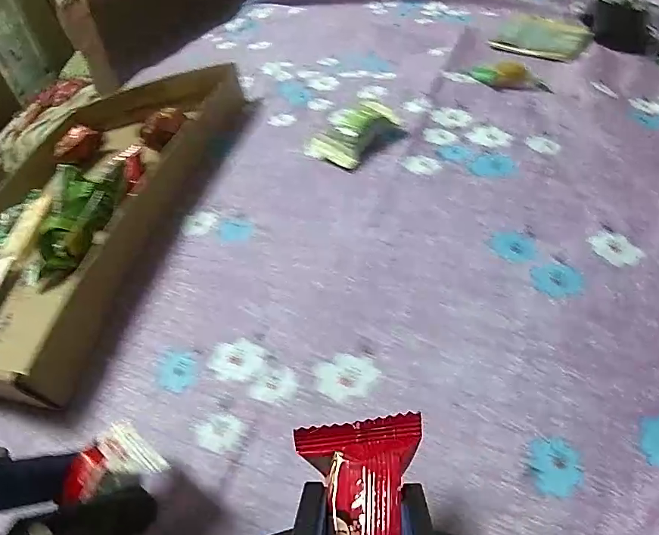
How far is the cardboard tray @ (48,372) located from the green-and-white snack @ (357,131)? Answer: 8.6 in
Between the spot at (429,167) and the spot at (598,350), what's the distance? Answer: 5.7 in
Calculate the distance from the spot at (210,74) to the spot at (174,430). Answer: 12.1 in
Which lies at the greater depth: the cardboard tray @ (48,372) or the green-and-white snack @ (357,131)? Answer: The green-and-white snack
